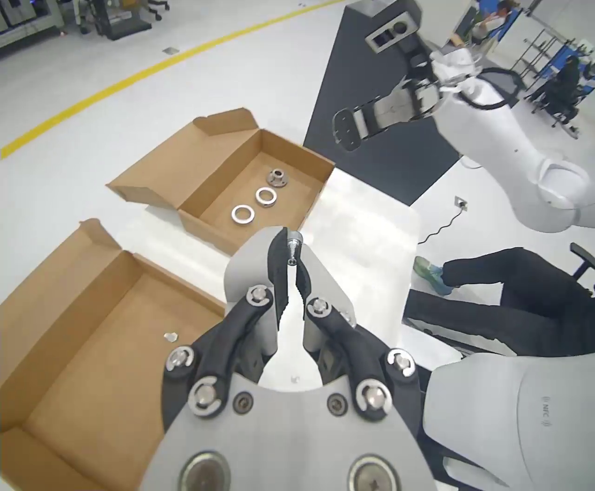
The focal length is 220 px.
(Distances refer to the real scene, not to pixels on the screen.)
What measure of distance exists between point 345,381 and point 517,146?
52.2 cm

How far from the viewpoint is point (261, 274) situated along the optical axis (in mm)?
101

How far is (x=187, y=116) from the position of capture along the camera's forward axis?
1.662 metres

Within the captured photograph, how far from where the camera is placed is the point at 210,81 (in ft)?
6.293

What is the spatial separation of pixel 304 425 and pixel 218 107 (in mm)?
2188

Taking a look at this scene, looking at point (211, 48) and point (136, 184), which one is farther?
point (211, 48)

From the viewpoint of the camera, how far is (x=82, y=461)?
270mm

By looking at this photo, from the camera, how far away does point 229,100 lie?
6.101 ft

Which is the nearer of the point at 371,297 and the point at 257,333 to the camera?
the point at 257,333

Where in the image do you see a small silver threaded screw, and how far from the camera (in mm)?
[294,251], 132 mm

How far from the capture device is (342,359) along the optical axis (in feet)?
0.245

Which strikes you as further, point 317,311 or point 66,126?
point 66,126

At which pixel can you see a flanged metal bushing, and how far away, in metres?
(279, 177), 0.550 metres

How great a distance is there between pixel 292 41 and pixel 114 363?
3644 millimetres

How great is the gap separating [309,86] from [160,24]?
1806mm

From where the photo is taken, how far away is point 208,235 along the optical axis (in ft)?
1.399

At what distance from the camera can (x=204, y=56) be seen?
2083mm

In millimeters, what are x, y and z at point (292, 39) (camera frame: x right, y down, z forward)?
(29, -2666, 2697)

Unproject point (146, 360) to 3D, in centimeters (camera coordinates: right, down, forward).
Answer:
(-23.2, 18.1, 34.7)
